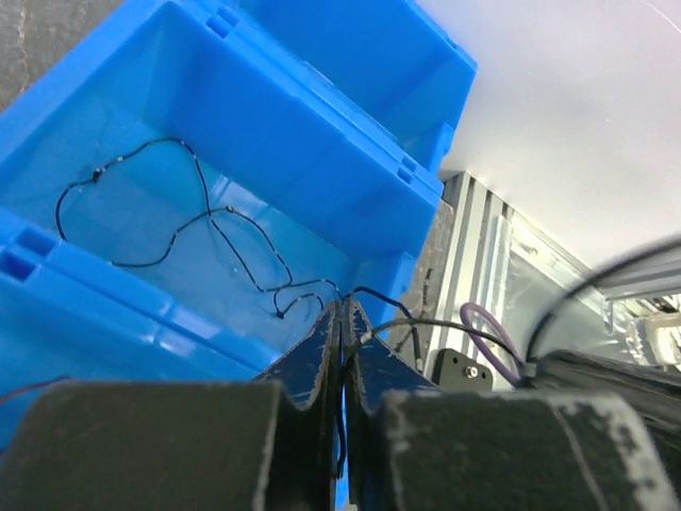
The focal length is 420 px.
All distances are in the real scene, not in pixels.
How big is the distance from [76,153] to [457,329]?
1.124ft

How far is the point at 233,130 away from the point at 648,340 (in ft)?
2.06

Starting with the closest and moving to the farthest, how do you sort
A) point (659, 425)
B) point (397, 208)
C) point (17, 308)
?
point (659, 425)
point (17, 308)
point (397, 208)

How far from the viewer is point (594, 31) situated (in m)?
0.32

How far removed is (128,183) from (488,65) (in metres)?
0.31

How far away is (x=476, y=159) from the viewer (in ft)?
1.53

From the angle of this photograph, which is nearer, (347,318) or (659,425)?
(659,425)

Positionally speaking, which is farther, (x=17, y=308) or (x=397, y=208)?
(x=397, y=208)

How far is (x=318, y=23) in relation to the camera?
0.35 meters

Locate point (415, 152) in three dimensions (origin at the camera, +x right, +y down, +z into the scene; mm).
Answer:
(67, -102, 411)

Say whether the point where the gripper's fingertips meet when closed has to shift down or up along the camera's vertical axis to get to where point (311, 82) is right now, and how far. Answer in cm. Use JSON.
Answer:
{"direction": "up", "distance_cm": 12.1}

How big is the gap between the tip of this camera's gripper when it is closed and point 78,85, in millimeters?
144

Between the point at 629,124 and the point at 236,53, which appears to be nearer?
the point at 236,53

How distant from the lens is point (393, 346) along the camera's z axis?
0.37 meters

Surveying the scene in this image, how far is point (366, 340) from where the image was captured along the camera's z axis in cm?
10.5

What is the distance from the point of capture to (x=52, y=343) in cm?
22.6

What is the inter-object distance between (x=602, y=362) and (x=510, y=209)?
0.45m

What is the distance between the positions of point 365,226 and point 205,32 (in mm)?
162

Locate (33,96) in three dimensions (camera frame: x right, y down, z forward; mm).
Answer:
(-123, -63, 162)

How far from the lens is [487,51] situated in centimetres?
35.4

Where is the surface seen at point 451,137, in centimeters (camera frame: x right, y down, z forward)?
(9.9, -11.3, 39.5)

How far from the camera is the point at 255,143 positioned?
10.94 inches

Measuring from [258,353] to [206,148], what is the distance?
17.8 centimetres

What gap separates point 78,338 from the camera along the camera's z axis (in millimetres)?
203

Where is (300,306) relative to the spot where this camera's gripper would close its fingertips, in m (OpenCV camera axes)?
(-0.033, 0.019, 0.173)

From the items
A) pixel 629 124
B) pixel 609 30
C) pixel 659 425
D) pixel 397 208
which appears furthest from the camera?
pixel 629 124

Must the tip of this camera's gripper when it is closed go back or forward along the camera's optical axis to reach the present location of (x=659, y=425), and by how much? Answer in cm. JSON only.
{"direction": "back", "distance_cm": 6.3}
